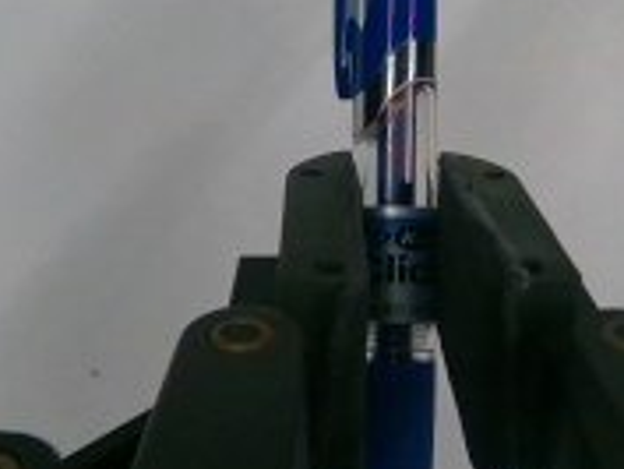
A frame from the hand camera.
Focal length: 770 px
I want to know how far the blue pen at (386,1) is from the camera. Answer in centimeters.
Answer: Around 9.0cm
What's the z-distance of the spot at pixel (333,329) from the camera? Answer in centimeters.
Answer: Around 7.8cm
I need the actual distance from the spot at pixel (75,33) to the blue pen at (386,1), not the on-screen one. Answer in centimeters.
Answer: Around 11.5cm
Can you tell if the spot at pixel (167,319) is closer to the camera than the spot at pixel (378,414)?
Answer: No
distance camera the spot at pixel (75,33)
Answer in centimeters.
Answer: Around 18.3cm
